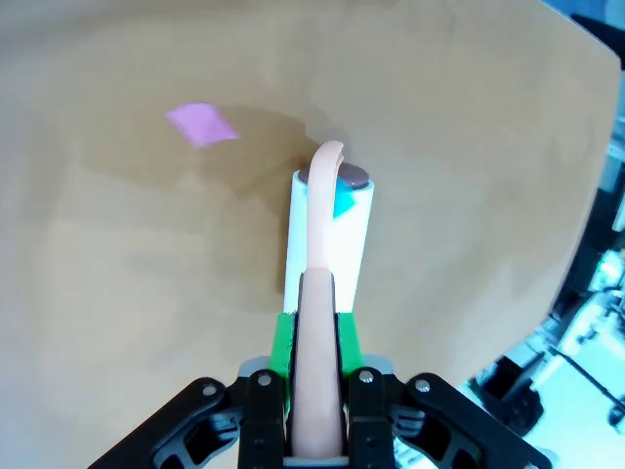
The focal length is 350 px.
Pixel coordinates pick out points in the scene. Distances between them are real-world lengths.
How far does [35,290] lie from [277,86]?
17.8cm

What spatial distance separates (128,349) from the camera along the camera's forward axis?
20.3 cm

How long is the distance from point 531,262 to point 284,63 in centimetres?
46.3

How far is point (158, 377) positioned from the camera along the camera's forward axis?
226mm

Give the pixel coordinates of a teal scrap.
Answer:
(345, 203)

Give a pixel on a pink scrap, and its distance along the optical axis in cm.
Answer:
[200,124], 16.7 cm

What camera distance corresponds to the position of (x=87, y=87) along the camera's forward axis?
0.130 metres

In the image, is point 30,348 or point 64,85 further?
point 30,348

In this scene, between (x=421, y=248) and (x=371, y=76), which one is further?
(x=421, y=248)

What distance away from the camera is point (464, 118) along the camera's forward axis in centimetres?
25.3

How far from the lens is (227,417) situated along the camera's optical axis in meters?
0.090

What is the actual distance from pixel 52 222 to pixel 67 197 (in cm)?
1.6

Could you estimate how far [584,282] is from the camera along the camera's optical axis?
1.280 metres

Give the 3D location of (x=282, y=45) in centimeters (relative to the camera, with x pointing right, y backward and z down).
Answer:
(-1.5, -16.7, -10.2)

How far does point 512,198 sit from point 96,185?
1.243 feet

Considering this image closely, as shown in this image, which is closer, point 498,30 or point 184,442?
point 184,442

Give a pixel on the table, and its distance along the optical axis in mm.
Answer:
(468, 148), 270 mm

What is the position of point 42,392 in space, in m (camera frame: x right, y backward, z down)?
(-0.190, -0.181, 0.107)

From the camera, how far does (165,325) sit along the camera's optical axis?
21.0cm

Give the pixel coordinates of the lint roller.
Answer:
[332, 230]

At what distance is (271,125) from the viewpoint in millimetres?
186
